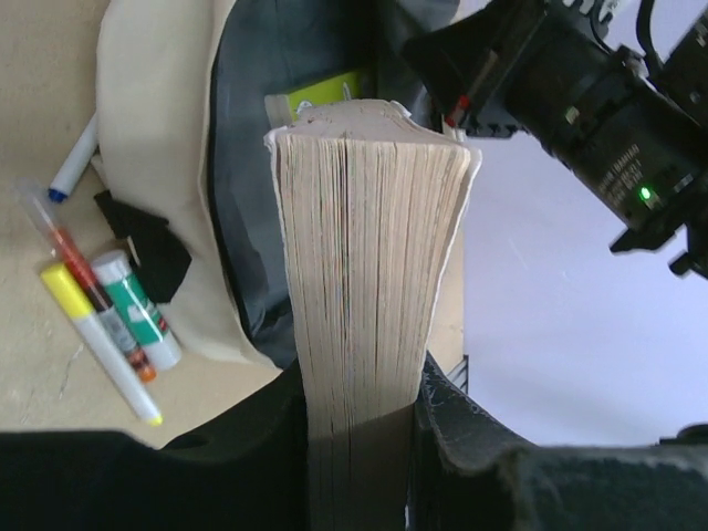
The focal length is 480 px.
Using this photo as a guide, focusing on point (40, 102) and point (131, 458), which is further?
point (40, 102)

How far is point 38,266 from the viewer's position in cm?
26.8

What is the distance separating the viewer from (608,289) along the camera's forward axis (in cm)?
70.1

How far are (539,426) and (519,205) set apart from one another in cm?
38.7

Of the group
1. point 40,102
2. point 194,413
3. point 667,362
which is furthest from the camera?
point 667,362

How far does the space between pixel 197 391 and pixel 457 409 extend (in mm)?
313

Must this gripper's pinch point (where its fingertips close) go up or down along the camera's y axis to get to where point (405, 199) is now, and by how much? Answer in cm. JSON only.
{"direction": "up", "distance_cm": 3.8}

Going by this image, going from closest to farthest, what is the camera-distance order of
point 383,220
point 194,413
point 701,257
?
point 383,220 < point 701,257 < point 194,413

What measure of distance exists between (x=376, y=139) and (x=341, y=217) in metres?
0.014

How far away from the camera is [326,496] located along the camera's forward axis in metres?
0.102

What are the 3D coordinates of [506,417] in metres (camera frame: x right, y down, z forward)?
(0.276, 0.275, 0.835)

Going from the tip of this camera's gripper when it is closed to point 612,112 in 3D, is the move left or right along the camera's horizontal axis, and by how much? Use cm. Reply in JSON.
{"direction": "right", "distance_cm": 12.1}

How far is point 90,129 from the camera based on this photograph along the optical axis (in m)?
0.285

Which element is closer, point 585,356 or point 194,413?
point 194,413

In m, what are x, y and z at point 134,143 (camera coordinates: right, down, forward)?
(-0.114, -0.064, 0.259)

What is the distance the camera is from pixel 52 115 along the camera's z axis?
0.269 meters

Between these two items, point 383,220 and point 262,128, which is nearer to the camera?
point 383,220

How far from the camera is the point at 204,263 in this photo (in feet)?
0.980

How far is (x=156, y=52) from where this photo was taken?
0.795 feet

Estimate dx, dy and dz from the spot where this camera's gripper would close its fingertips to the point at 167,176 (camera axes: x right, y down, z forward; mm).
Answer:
(-105, -74, 117)

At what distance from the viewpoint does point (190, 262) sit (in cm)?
28.8

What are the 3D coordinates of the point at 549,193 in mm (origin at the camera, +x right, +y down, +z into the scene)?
(308, -114, 725)

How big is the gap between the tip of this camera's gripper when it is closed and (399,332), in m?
0.060

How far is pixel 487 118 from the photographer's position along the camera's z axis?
270 millimetres

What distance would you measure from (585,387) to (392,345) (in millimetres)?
778

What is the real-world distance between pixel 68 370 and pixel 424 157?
0.281 metres

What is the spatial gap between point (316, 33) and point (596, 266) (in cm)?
54.9
